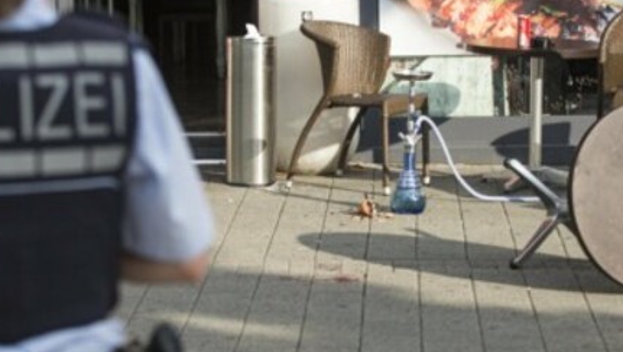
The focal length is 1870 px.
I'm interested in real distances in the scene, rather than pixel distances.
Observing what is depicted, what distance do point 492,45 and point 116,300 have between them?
7459 millimetres

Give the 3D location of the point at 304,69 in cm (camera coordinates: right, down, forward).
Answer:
(-4, -62, 1082)

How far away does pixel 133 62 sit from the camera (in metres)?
3.11

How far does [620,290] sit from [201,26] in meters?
9.19

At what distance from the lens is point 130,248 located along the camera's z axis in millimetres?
3214

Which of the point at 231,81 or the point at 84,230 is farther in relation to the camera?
the point at 231,81

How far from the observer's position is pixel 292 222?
9.64 meters

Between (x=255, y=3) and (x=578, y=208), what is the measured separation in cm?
464

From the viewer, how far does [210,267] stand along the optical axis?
28.3 ft

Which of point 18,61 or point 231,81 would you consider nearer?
point 18,61

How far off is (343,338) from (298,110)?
11.9ft

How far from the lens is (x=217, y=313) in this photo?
7.76 m

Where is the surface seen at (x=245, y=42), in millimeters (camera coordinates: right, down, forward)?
(-369, -742, 10363)

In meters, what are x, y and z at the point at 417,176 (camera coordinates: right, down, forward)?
(0.55, 0.00, 9.76)

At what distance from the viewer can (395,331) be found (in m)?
7.47

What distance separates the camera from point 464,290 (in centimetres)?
814

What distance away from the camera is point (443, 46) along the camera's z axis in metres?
11.2

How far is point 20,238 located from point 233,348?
13.9 feet

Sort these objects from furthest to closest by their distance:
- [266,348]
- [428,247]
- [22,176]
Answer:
[428,247] → [266,348] → [22,176]

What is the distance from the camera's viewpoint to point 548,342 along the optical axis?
23.8 feet

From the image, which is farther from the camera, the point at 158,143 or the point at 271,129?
the point at 271,129

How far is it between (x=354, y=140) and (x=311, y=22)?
95 centimetres

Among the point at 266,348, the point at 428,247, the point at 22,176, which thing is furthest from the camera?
the point at 428,247
